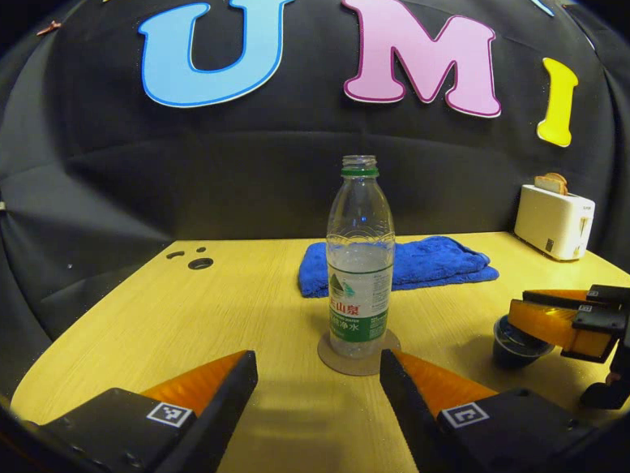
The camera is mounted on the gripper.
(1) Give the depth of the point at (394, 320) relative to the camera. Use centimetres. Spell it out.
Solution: Thirty-two centimetres
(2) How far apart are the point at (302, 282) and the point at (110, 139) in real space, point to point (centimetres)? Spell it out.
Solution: Fifty-four centimetres
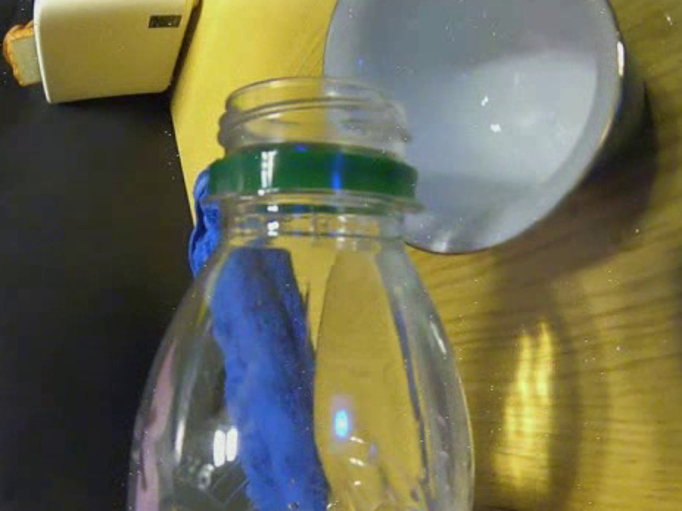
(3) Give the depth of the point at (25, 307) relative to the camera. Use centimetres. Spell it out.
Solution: Thirty-four centimetres
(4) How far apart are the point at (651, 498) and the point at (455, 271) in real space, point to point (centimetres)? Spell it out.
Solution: Eleven centimetres
